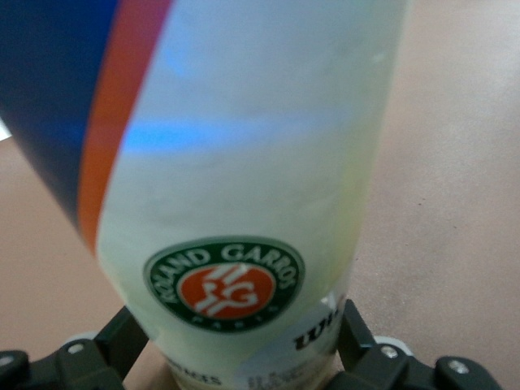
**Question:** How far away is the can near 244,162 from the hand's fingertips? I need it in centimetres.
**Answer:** About 12.0 centimetres straight-line.

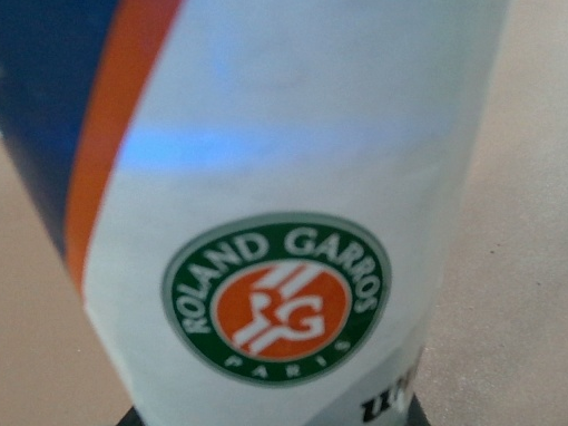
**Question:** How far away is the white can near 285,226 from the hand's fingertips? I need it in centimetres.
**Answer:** About 12.5 centimetres straight-line.

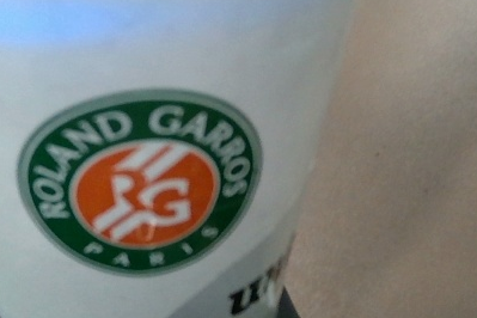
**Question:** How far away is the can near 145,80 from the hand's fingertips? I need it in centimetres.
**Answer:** About 12.7 centimetres straight-line.

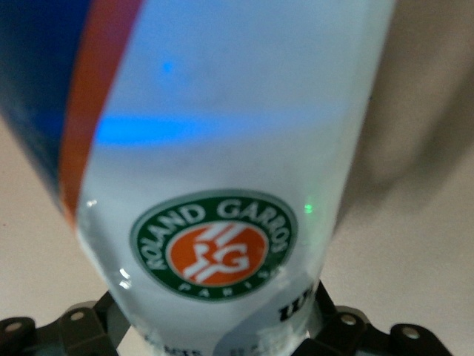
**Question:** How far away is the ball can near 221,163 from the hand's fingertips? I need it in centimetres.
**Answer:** About 10.8 centimetres straight-line.

